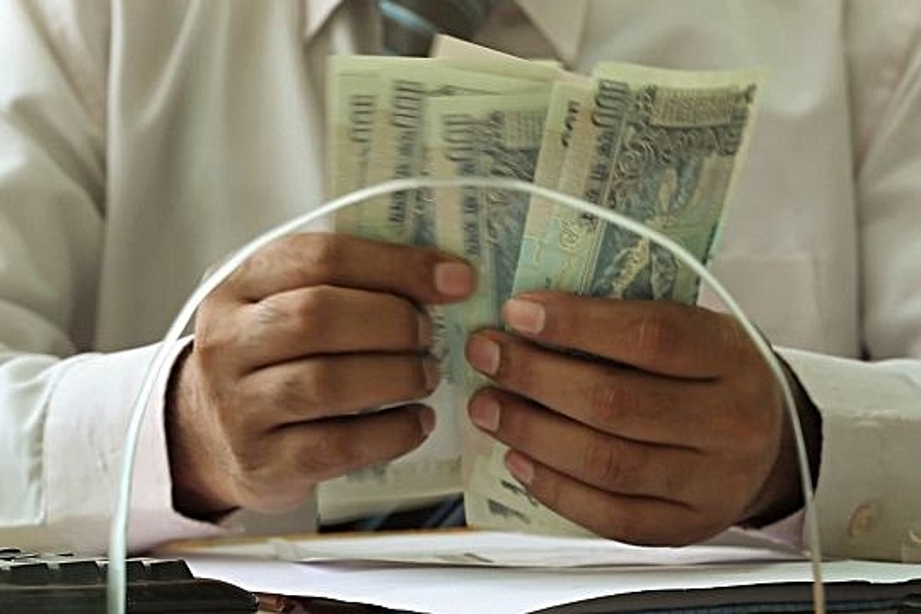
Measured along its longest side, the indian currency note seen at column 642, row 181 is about 0.15 metres.
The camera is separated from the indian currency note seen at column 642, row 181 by 0.76 metres.
